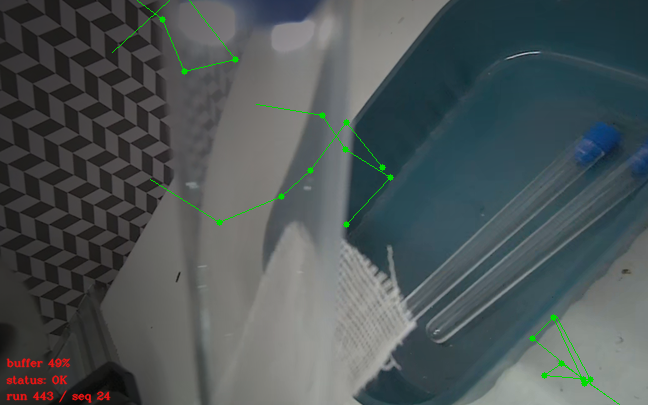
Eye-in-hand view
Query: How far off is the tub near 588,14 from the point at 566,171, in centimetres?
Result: Just about 8.5 cm.
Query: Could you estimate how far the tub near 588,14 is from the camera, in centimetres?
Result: About 27.5 cm from the camera.
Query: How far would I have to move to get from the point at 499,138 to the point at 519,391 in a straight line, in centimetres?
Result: About 14.9 cm apart.
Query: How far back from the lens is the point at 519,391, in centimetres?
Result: It's about 25.4 cm away.
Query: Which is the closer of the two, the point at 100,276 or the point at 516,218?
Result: The point at 516,218 is the nearer one.
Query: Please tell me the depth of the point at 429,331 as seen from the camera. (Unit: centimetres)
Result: About 28.9 cm from the camera.
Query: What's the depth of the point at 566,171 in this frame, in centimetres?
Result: Estimated at 28.6 cm.
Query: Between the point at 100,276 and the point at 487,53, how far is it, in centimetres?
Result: About 54.8 cm apart.
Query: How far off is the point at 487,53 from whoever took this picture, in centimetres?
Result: The depth is 32.8 cm.
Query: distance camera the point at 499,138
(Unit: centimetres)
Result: The point at 499,138 sits about 31.5 cm away.
